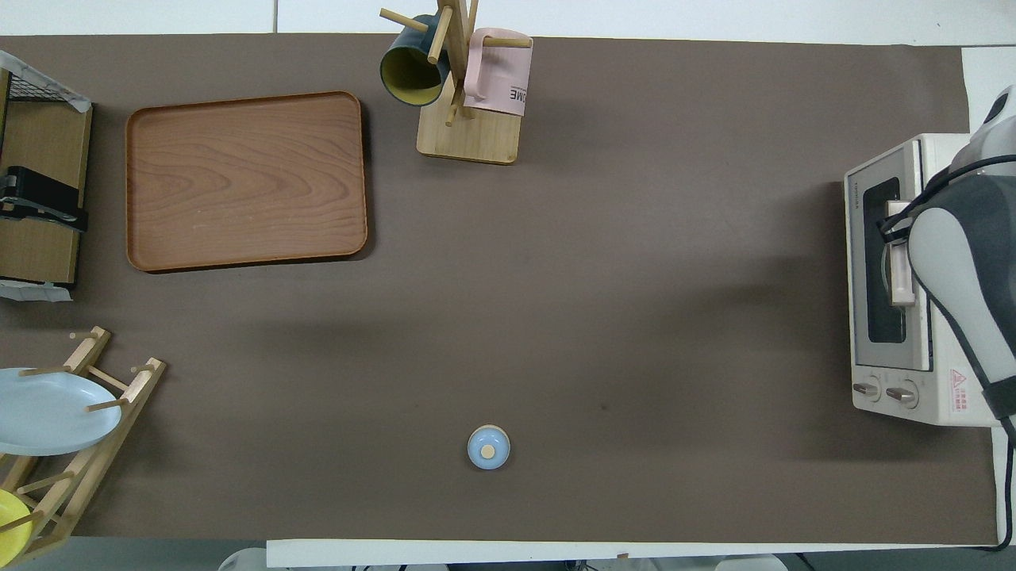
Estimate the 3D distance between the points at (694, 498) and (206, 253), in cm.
84.4
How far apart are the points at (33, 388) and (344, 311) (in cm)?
43.8
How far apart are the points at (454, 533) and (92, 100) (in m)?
0.90
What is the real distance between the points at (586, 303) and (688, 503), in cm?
34.1
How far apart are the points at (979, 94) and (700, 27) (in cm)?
46.9
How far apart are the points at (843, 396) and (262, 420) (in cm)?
89.3
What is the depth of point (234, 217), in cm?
85.0
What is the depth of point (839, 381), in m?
0.84
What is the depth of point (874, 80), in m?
0.89
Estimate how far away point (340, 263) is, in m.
0.85
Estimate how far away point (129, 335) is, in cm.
84.1
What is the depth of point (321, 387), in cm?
83.9
